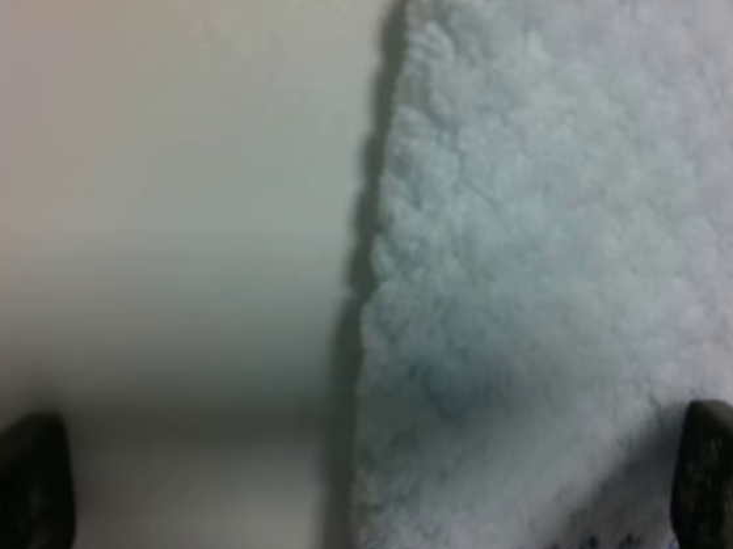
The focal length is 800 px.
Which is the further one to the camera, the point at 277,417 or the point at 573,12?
the point at 277,417

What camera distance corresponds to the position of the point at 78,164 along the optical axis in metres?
0.10

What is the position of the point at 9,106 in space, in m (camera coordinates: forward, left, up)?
(0.099, 0.044, 0.021)

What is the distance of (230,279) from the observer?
11.3 centimetres

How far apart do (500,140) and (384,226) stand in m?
0.02

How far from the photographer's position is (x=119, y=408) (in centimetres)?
11.7

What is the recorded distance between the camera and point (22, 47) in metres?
0.10

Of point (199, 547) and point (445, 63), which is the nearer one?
point (445, 63)

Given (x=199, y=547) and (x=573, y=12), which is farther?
(x=199, y=547)

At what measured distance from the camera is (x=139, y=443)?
0.12 metres

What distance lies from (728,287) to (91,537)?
10.1 centimetres

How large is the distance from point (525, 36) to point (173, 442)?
7.6 centimetres

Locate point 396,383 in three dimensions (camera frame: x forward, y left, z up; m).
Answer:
(0.110, -0.004, -0.015)

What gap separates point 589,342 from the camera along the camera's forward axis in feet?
0.37

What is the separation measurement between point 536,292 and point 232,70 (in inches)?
1.96

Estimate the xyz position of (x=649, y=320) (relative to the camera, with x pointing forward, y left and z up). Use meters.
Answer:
(0.113, -0.039, -0.006)

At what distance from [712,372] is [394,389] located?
4.7 centimetres

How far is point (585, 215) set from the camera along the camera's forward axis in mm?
106

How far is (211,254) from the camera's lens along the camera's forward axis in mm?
111

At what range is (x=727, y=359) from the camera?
11.8 cm

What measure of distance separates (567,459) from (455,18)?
0.06 m
